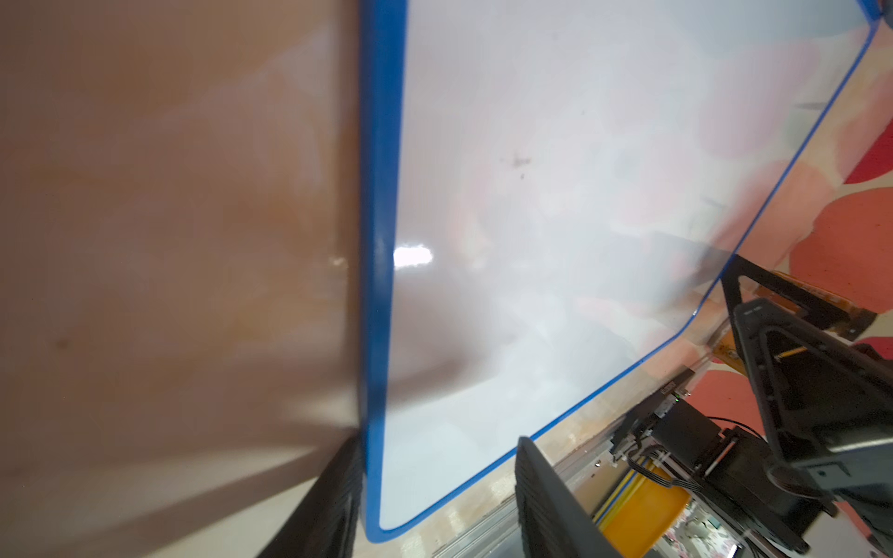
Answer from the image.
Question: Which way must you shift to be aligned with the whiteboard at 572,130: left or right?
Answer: Right.

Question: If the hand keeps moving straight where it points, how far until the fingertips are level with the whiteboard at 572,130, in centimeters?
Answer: 1.7 centimeters.

